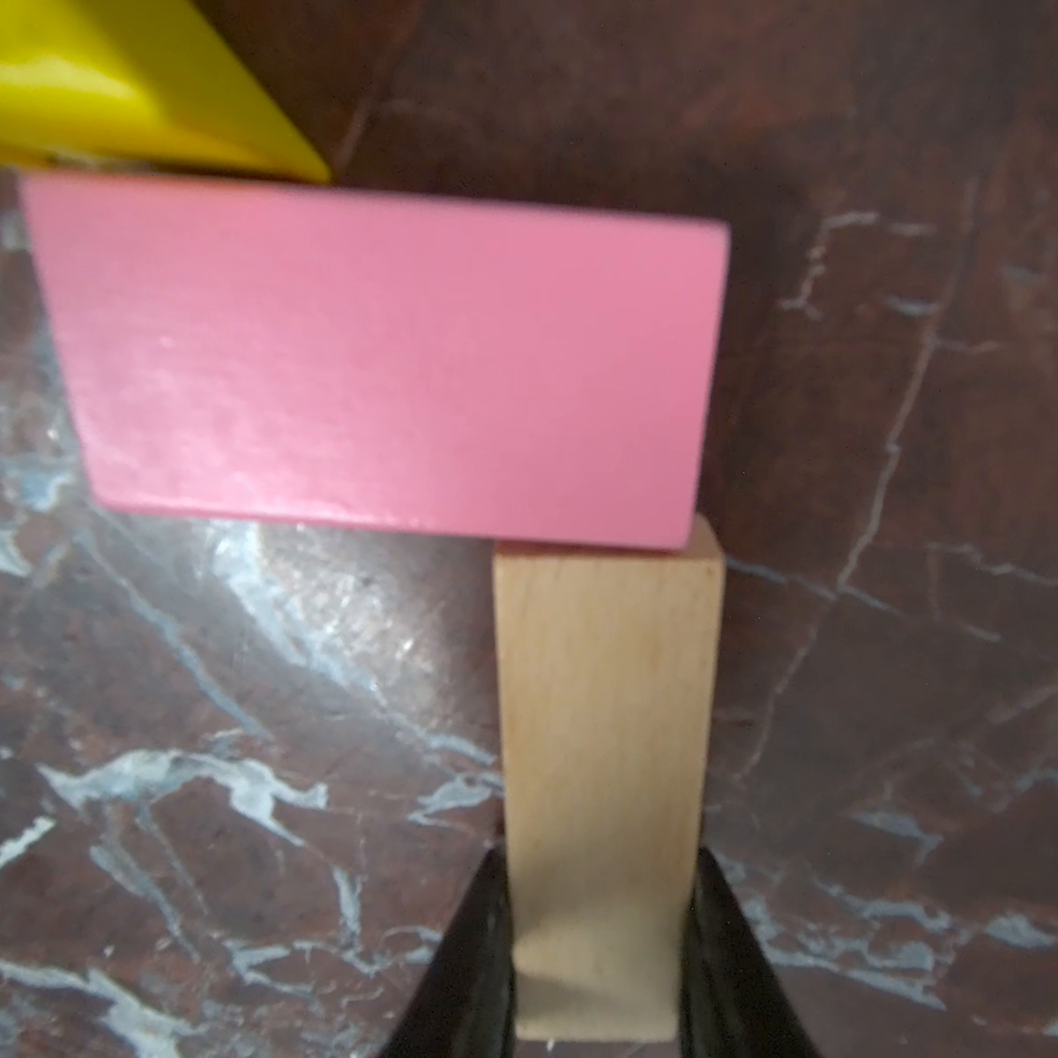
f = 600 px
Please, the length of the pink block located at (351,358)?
I'd put the pink block located at (351,358) at 2.4 inches.

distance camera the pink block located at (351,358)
2.2 inches from the camera.

